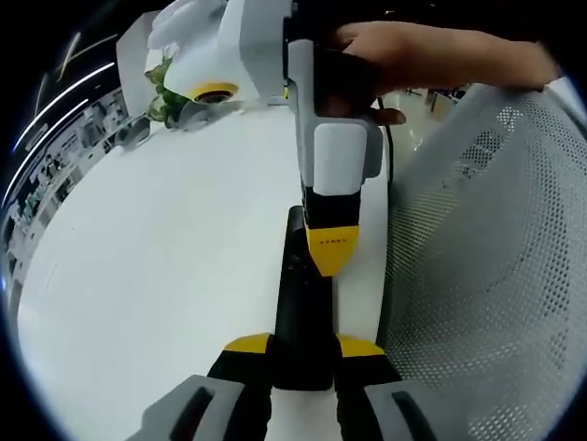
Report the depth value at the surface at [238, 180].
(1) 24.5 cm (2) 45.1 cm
1
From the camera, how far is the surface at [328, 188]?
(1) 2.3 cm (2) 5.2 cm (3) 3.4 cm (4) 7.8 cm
4
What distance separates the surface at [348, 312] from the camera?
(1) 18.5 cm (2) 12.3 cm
2
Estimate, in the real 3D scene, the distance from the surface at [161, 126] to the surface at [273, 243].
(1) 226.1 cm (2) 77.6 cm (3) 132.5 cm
2
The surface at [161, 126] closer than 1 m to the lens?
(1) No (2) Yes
2
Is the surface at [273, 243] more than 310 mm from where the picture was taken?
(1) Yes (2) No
2
